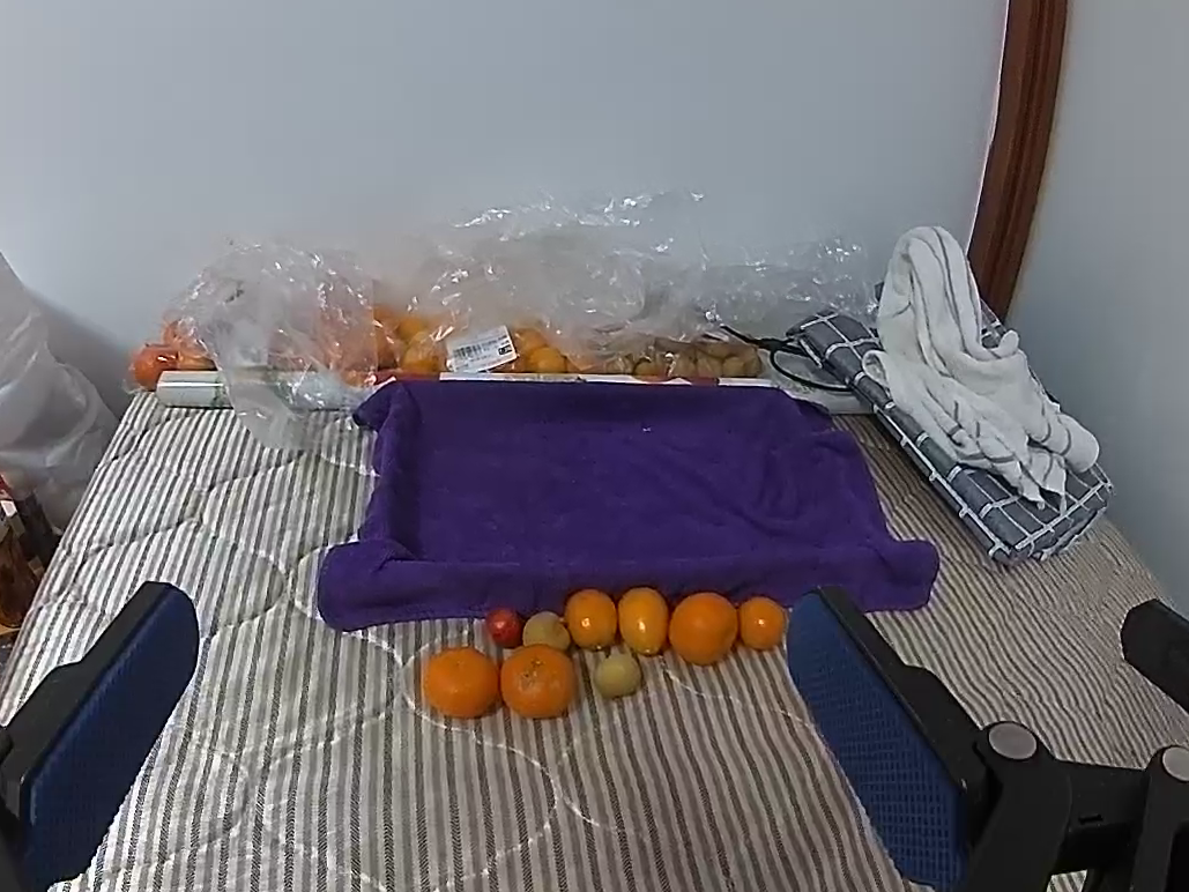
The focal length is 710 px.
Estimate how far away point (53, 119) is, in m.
0.57
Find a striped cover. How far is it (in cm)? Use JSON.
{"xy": [328, 885], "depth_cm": 26.1}
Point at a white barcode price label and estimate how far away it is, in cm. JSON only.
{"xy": [476, 352], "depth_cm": 62.7}
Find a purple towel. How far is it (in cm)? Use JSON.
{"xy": [514, 493], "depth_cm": 50.8}
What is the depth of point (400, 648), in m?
0.39
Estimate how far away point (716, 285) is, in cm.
61.7
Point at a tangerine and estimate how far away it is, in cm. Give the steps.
Position in the image: (540, 676)
Edge pixels: (499, 681), (576, 681)
Apparent size = 576 - 499 = 77 px
True size ≈ 4.0 cm
Depth = focal length × true size / apparent size = 710 × 4.0 / 77 = 36.9 cm
